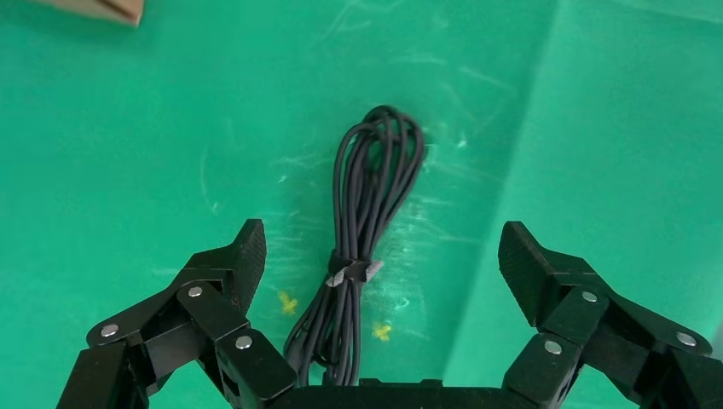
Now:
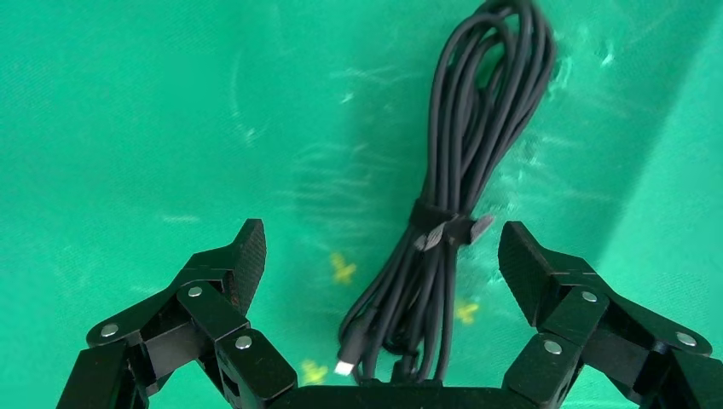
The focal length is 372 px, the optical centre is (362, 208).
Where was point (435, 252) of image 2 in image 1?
[343, 288]
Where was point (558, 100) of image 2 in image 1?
[431, 172]
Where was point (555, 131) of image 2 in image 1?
[431, 195]
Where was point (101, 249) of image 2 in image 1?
[103, 296]
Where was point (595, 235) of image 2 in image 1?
[470, 268]
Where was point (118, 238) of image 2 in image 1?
[116, 287]
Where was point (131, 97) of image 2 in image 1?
[128, 183]
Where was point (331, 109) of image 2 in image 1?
[271, 186]
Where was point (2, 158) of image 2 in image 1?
[31, 231]
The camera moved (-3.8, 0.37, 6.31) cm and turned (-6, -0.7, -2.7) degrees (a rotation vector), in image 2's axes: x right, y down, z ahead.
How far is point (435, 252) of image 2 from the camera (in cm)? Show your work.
Same point in image 1: (343, 288)
Lens distortion: small
Without the rotation = (343, 288) rotated by (6, 0.7, 2.7) degrees = (345, 247)
Shift in x = 345 − 435 = -90 px
Pixels from centre = 345 − 362 = -17 px
Depth = (focal length × move right − pixels from centre × move ahead) ÷ shift = (372 × (-3.8) − (-17) × 6.31) ÷ (-90) = (-1413.6 − (-107.27)) ÷ (-90) = -1306.33 ÷ (-90) = 14.5 cm
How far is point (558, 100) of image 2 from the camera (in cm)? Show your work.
Same point in image 1: (431, 172)
Lens distortion: small
Without the rotation = (431, 172) rotated by (6, 0.7, 2.7) degrees = (439, 135)
Shift in x = 439 − 558 = -119 px
Pixels from centre = 439 − 362 = 77 px
Depth = (focal length × move right − pixels from centre × move ahead) ÷ shift = (372 × (-3.8) − 77 × 6.31) ÷ (-119) = (-1413.6 − 485.87) ÷ (-119) = -1899.47 ÷ (-119) = 16.0 cm
